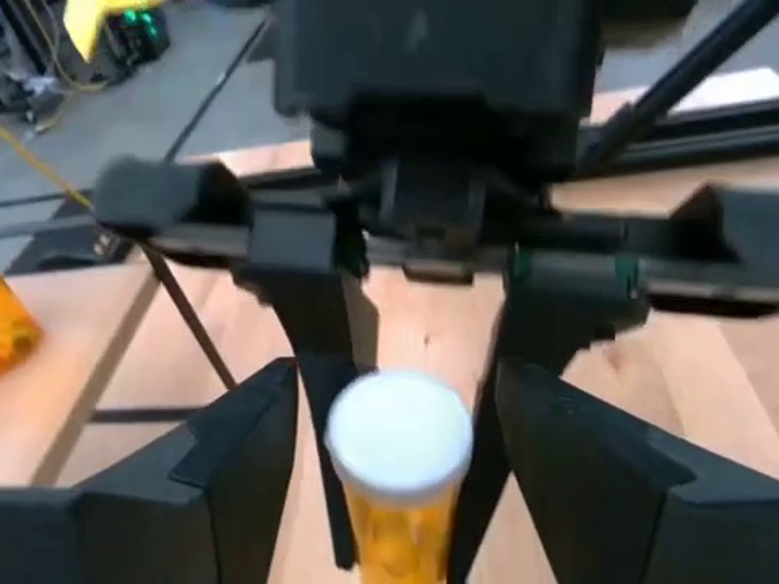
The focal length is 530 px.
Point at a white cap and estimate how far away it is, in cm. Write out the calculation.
Position in the image: (398, 437)
Edge pixels: (328, 418), (470, 454)
Apparent size = √((470 − 328)² + (454 − 418)²) = 146 px
True size ≈ 2.7 cm
Distance from the camera = focal length × true size / apparent size = 530 × 2.7 / 146 = 9.8 cm
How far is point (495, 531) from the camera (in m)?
0.290
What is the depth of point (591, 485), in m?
0.071
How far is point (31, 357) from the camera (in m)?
0.257
